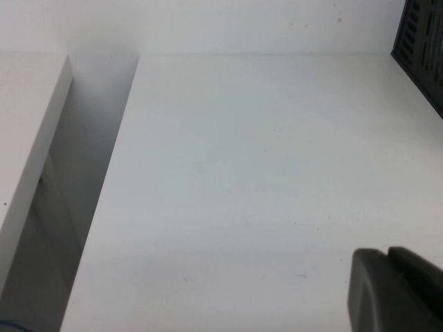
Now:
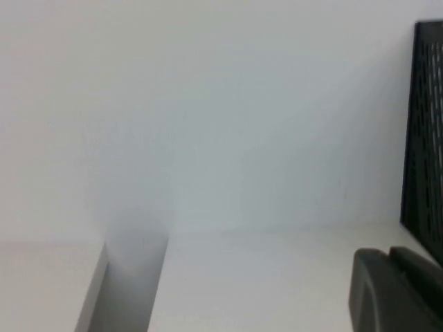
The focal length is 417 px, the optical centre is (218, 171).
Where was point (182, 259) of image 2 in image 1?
[153, 76]
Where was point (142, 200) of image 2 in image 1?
[107, 6]
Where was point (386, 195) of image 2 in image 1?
[384, 21]
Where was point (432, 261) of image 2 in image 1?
[418, 93]
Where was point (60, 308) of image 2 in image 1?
[18, 115]
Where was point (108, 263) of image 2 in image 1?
[72, 78]
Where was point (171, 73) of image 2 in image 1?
out of view
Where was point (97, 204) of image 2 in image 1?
[55, 6]
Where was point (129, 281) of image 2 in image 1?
[96, 100]
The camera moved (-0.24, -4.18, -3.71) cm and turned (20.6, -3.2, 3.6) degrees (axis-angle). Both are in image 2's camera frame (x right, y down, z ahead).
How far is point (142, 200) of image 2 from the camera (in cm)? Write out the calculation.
Same point in image 1: (107, 6)
Lens distortion: small
Corrected for the turn = (107, 6) rotated by (-20.6, 3.2, -3.6) degrees = (134, 171)
Disparity in y = 171 - 200 = -29 px
Pixels from centre = 171 - 171 = 0 px
Depth = (focal length * move down - pixels from centre * move ahead) / disparity = (417 * (-4.18) - 0 * (-3.71)) / (-29) = (-1743.06 - 0) / (-29) = -1743.06 / (-29) = 60.1 cm
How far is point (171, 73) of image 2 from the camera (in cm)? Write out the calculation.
Same point in image 1: out of view, so can't triangulate
Depth: about 53.5 cm
